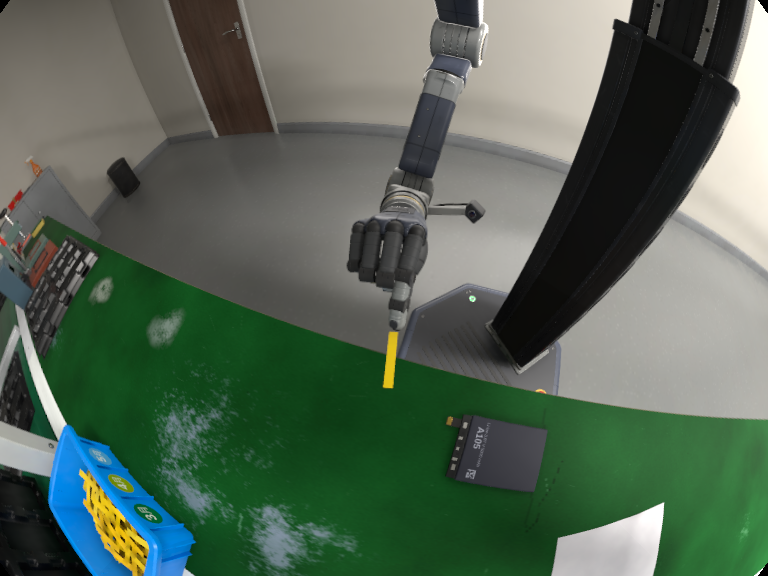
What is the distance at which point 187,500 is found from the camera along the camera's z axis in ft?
0.60

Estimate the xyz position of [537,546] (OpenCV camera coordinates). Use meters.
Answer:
(0.136, 0.229, 0.150)

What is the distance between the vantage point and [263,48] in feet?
4.69

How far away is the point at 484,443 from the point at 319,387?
158 millimetres

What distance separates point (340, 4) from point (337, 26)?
161mm

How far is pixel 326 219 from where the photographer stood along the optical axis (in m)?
1.44

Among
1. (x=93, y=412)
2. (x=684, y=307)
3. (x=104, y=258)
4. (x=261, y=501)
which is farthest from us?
(x=684, y=307)

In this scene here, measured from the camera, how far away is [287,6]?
1.13 m

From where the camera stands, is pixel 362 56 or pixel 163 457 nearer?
pixel 163 457

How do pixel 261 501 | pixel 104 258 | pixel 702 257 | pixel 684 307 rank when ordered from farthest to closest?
pixel 702 257 > pixel 684 307 > pixel 104 258 > pixel 261 501

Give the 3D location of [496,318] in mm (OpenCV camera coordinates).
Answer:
(309, 84, 737)

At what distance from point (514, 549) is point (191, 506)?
12.17 inches

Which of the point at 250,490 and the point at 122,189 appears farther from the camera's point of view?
the point at 122,189

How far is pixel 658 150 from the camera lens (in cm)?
18.8

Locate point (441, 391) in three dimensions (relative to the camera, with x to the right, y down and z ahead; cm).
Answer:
(5.2, 9.3, 24.2)

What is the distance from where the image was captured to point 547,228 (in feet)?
1.43

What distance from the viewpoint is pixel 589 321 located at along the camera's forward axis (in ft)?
3.38

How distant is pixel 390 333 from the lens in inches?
10.85

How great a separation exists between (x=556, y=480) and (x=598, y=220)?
0.34 meters

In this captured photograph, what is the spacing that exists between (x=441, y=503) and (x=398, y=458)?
5.6 cm

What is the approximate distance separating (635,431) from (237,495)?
406 mm

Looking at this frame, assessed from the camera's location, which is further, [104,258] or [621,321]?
[621,321]

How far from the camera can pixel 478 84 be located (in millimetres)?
1351
